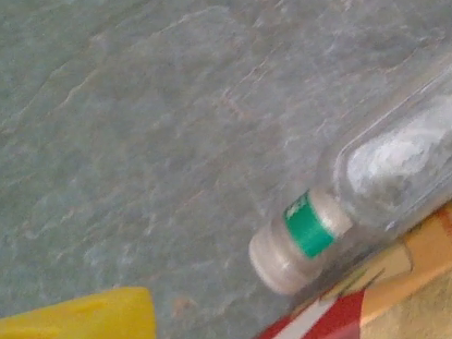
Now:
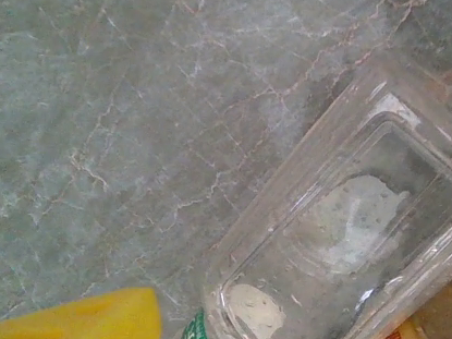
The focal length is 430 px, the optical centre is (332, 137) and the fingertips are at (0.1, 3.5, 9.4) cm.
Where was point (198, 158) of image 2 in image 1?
[314, 105]
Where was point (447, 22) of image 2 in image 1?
out of view
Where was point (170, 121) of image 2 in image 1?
[302, 78]
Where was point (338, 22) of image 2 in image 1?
[431, 33]
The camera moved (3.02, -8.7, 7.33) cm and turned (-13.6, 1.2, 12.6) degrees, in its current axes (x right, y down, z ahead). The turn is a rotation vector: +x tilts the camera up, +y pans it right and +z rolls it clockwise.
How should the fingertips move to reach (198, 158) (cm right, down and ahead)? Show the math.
Same point in image 1: (314, 105)
Lens distortion: small
Without the rotation = (314, 105) rotated by (13.6, -1.2, -12.6) degrees = (286, 5)
Parallax in y = 5 - 158 = -153 px
Pixels from centre = 5 - 137 = -132 px
Depth = (focal length · move down - pixels from centre · move ahead) / parallax = (430 · (-8.7) - (-132) · 7.33) / (-153) = (-3741 - (-967.56)) / (-153) = -2773.44 / (-153) = 18.1 cm
Right of the camera = (x - centre x) · depth / focal length = (198 - 332) · 18.1 / 430 = -5.6 cm
Down from the camera = (y - centre y) · depth / focal length = (158 - 137) · 18.1 / 430 = 0.9 cm
From the fingertips = (right, down, depth) - fingertips = (-5.6, 0.9, 18.1) - (0.1, 3.5, 9.4) = (-5.7, -2.6, 8.7) cm
Between the fingers? no
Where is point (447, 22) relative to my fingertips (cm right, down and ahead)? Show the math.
Same point in image 1: out of view, so can't triangulate
Depth ≈ 14.9 cm
Right of the camera = (x - centre x) · depth / focal length = (447 - 332) · 14.9 / 430 = 4.0 cm
Down from the camera = (y - centre y) · depth / focal length = (22 - 137) · 14.9 / 430 = -4.0 cm
From the fingertips = (right, down, depth) - fingertips = (4.0, -4.0, 14.9) - (0.1, 3.5, 9.4) = (3.9, -7.5, 5.5) cm
Between the fingers? no
